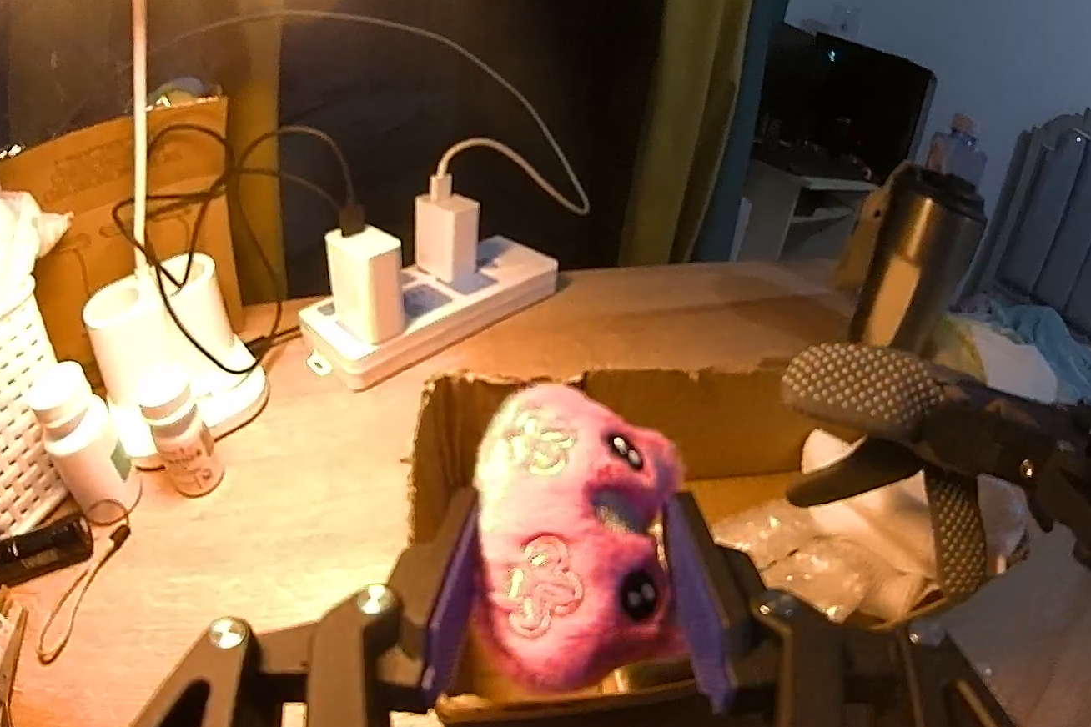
The vertical direction in the picture that takes the fluffy pink plush toy to the open cardboard box near 658,413 is up.
Going from the power strip near 425,314 to the open cardboard box near 658,413 in camera left/right, up/down and forward/back terms: 13.0cm right, 5.6cm down and 8.3cm back.
The depth of the fluffy pink plush toy relative to the open cardboard box near 658,413, from the camera's perspective: closer.
